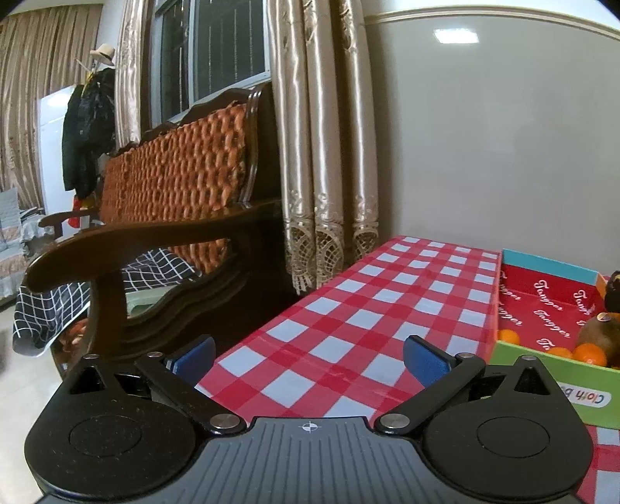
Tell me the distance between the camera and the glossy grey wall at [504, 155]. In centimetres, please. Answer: The distance from the camera to the glossy grey wall at [504, 155] is 46.4 centimeters.
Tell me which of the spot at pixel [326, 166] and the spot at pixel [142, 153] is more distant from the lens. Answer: Of the two, the spot at pixel [326, 166] and the spot at pixel [142, 153], the farther is the spot at pixel [142, 153].
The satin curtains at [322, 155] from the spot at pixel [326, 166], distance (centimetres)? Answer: Straight-line distance, the satin curtains at [322, 155] to the spot at pixel [326, 166]: 2.3 centimeters.
